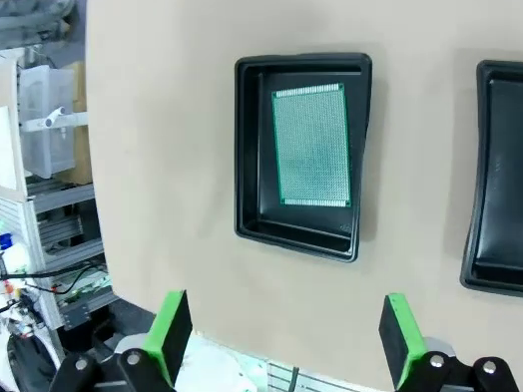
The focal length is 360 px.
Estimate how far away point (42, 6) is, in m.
1.78
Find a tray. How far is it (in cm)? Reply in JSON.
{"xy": [316, 230], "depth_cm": 37.0}
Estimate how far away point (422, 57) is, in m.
0.28
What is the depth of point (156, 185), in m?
0.48
